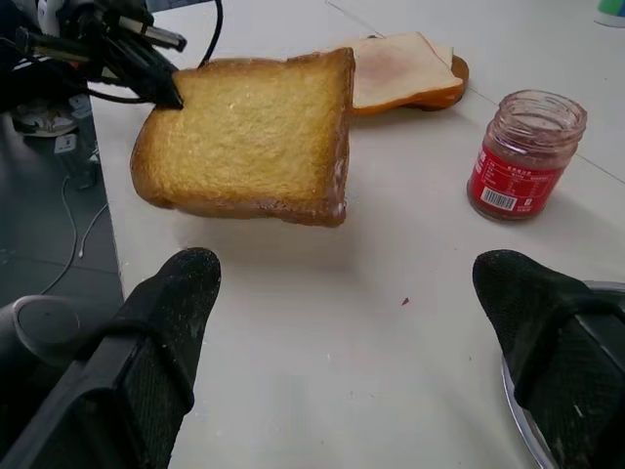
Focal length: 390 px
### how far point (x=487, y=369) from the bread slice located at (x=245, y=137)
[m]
0.197 metres

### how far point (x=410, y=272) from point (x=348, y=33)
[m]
0.415 metres

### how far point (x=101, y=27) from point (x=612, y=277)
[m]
0.396 metres

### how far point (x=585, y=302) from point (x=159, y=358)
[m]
0.076 metres

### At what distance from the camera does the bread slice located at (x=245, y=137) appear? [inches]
8.9 inches

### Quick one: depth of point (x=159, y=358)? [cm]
6.7 centimetres

